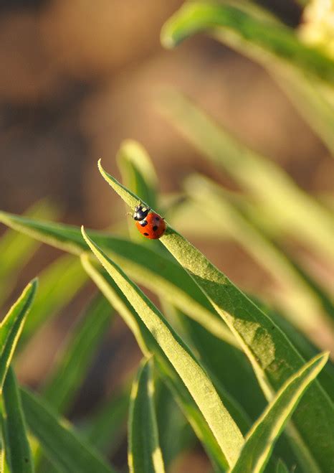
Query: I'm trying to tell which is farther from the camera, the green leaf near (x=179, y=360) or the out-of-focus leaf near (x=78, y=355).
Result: the out-of-focus leaf
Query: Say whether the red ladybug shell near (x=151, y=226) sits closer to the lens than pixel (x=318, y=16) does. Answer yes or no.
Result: yes
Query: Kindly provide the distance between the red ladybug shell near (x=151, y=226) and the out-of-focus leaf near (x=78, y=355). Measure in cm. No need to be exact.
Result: around 9 centimeters
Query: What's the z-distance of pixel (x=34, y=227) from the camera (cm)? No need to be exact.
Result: around 19 centimeters
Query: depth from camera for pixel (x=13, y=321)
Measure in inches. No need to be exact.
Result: around 7 inches
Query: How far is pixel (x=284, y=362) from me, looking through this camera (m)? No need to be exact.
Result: around 0.18 meters
